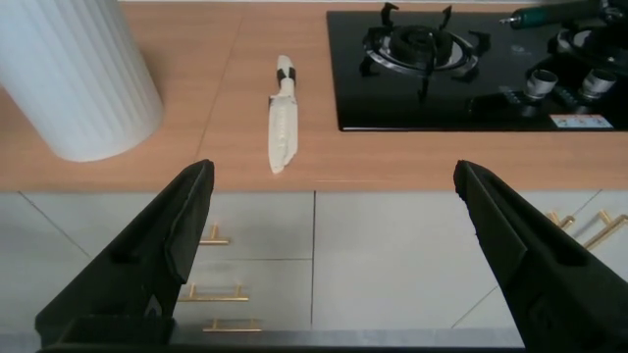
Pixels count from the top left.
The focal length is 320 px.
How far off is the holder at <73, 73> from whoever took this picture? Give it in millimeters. 337
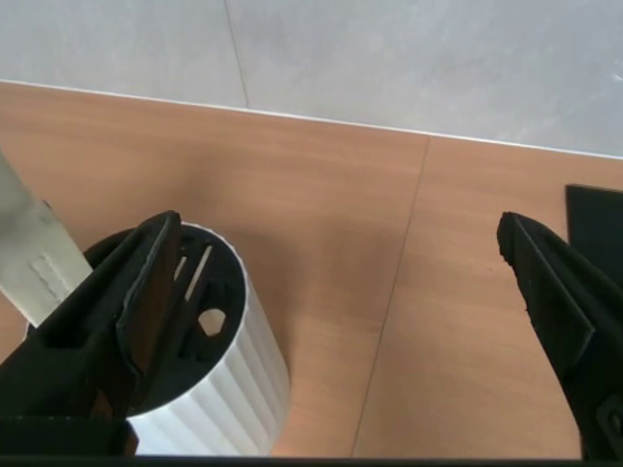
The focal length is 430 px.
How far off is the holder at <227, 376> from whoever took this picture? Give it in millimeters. 273
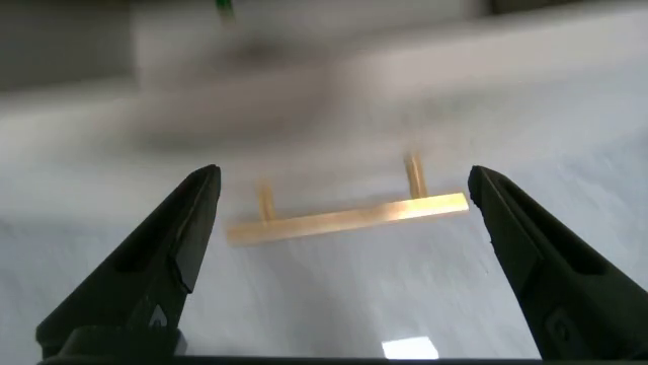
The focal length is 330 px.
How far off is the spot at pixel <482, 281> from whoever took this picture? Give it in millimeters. 628
